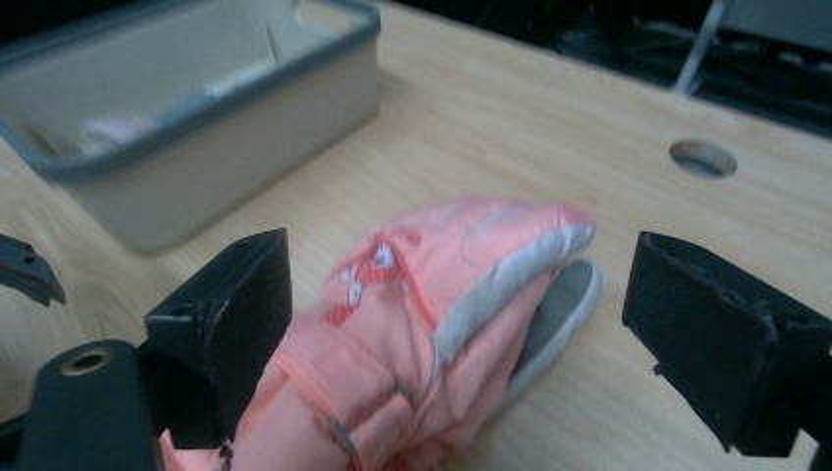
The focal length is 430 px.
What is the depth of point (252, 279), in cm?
7.4
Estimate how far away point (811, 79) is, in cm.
152.3
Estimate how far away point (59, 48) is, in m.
0.340
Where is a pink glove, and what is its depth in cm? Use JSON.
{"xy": [383, 387], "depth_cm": 14.1}
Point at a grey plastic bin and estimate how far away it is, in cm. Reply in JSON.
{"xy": [281, 75], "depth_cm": 29.0}
